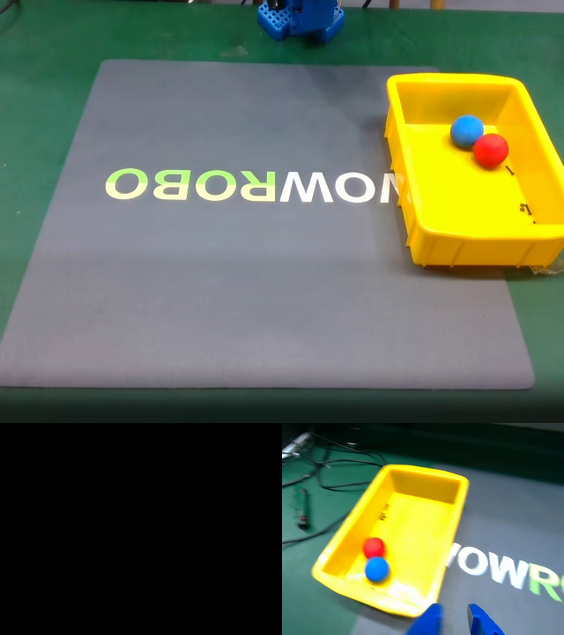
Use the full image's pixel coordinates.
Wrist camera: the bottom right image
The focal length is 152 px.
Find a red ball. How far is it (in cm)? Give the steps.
Location: (374, 547)
Edges: (363, 548), (384, 548)
Apparent size = 384 - 363 = 21 px
Physical size ≈ 3.1 cm
Distance = focal length · physical size / apparent size = 152 · 3.1 / 21 = 22.4 cm
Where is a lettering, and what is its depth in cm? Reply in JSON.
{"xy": [493, 566], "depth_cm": 22.8}
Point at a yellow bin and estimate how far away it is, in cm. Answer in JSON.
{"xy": [413, 471], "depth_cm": 25.4}
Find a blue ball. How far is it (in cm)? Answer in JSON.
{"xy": [377, 568], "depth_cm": 20.6}
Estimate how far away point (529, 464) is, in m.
0.326
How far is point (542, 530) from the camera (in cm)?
25.2
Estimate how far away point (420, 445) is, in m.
0.378
